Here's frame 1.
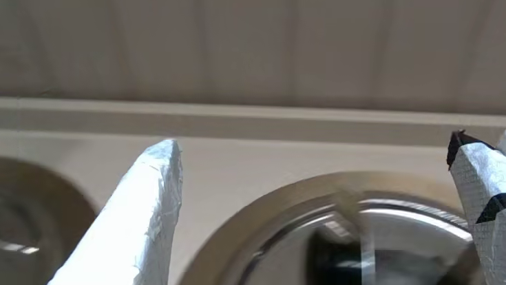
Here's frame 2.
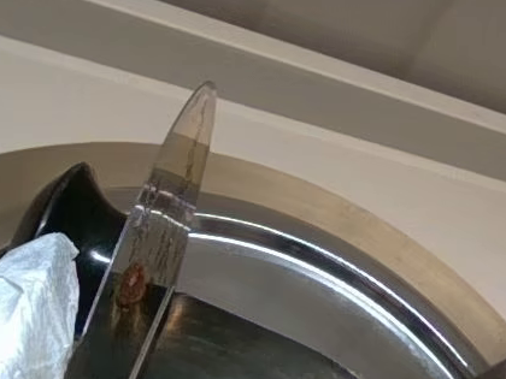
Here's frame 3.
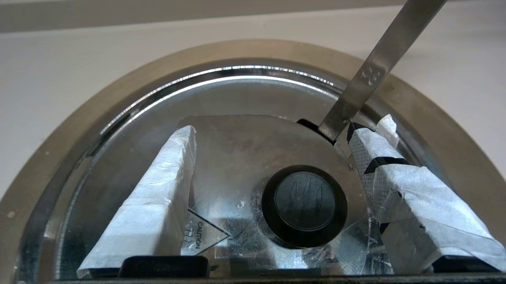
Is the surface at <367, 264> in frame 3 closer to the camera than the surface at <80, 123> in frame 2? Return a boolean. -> true
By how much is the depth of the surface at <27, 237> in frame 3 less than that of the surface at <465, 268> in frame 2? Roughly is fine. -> 21 cm
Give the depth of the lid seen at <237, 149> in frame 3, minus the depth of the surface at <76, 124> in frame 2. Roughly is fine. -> -14 cm
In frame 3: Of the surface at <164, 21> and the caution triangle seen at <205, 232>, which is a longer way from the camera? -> the surface at <164, 21>
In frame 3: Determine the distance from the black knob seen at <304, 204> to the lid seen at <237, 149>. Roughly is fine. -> 6 cm
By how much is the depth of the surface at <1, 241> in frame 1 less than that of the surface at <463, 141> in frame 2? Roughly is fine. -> 7 cm
